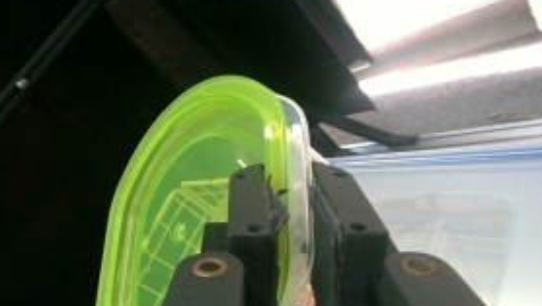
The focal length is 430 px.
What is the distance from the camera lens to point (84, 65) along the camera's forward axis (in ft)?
3.876

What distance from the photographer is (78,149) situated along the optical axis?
1.169 meters

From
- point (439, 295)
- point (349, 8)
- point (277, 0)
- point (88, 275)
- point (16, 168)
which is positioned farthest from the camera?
point (349, 8)

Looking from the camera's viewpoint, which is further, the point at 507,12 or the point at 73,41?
the point at 507,12

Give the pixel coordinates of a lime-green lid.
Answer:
[197,197]

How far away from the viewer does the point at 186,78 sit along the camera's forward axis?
1438 mm

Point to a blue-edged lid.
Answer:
(523, 234)

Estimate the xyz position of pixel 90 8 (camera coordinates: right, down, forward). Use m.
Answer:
(-0.504, -0.402, 1.176)

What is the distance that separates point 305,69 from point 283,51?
119 mm

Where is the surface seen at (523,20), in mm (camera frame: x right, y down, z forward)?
(841, -441, 1473)

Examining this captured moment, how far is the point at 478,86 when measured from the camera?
1527 mm

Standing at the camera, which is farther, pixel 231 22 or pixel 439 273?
pixel 231 22

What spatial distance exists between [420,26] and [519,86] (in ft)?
1.549

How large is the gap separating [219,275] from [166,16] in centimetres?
144.2

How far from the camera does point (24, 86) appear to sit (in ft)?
3.411

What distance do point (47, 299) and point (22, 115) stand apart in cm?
49.5

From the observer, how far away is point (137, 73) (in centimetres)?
131.2

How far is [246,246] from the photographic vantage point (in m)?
0.077

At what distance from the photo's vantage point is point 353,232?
76 mm
